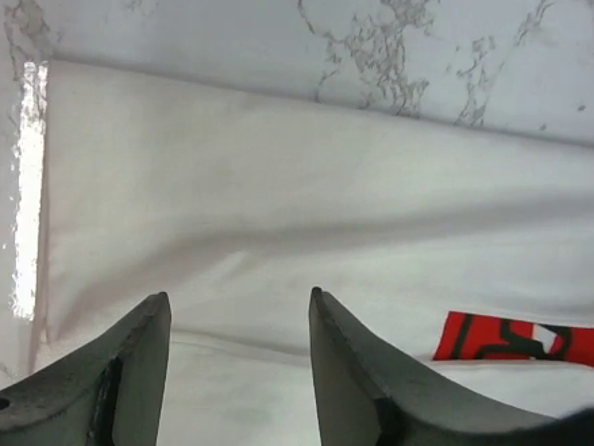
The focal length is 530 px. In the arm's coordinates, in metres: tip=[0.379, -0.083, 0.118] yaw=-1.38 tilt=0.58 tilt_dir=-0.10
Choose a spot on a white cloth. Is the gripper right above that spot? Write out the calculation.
White cloth: at (224, 200)
Spot straight below the gripper: (196, 204)
Gap right in the picture ≈ 0.015 m
Gap up in the picture ≈ 0.001 m
Picture right, in the arm's axes = (cos(yaw), sin(yaw)) = (cos(-1.38), sin(-1.38)) = (0.190, -0.982)
Picture up, in the arm's axes = (-sin(yaw), cos(yaw)) = (0.982, 0.190)
Move = gap right × picture right + gap up × picture up = 0.015 × (0.190, -0.982) + 0.001 × (0.982, 0.190) = (0.004, -0.015) m
New position = tip + move = (0.379, -0.083) + (0.004, -0.015) = (0.383, -0.098) m
Distance to move = √(0.004² + (-0.015)²) = 0.016 m
Lined up (within 0.02 m)? 0.016 < 0.02, so yes
